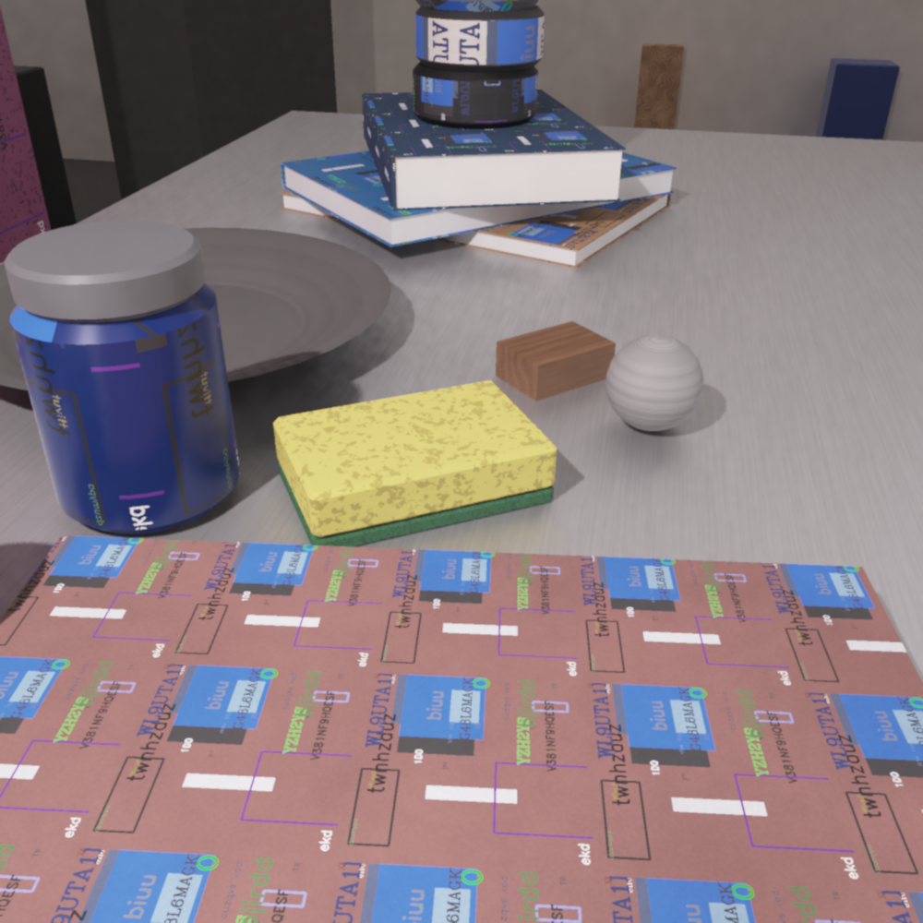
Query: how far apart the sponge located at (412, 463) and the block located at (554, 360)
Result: Roughly 11.6 centimeters
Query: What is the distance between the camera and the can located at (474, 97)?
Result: Roughly 59.3 centimeters
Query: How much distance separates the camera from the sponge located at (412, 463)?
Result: Roughly 31.6 centimeters
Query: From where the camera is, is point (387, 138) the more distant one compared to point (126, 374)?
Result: Yes
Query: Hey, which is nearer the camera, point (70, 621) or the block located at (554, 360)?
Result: Point (70, 621)
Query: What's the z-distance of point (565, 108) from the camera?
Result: Roughly 67.2 centimeters
